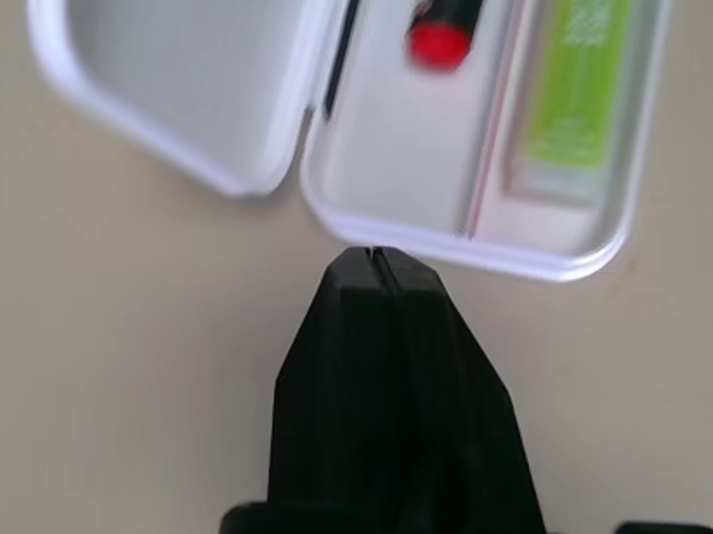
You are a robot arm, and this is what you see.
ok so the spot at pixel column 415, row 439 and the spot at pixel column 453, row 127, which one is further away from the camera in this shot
The spot at pixel column 453, row 127
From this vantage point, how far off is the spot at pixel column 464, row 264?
About 18.6 cm
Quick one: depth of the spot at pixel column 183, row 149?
About 15.4 cm
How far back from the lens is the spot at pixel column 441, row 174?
About 19.0 cm
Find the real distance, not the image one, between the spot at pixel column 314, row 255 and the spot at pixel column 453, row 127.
About 5.3 cm
